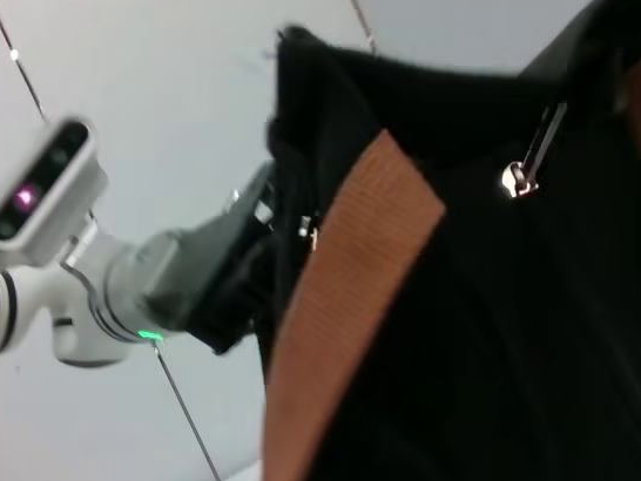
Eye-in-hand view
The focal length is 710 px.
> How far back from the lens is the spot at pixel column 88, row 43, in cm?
77.8 centimetres.
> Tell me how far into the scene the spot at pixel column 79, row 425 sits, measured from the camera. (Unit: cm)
75.2 centimetres.
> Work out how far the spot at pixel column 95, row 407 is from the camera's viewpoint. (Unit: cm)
75.9 centimetres.
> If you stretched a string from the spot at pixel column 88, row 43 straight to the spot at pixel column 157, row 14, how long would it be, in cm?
8.5 centimetres.
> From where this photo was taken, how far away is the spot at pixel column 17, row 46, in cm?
75.2 centimetres.
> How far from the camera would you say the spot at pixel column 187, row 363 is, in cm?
79.8 centimetres.
